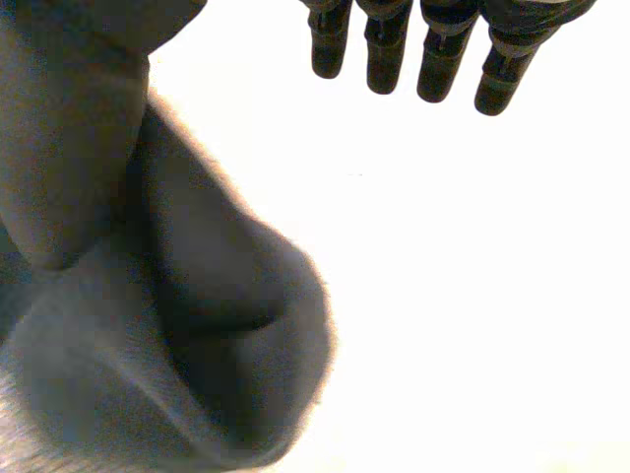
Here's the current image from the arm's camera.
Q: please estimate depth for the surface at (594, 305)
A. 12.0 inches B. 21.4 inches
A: B
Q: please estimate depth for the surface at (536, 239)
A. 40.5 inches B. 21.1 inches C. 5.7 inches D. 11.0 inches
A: B
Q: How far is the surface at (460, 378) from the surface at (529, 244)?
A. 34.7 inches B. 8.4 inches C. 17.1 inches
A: B
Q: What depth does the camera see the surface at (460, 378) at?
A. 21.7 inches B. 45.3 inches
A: A
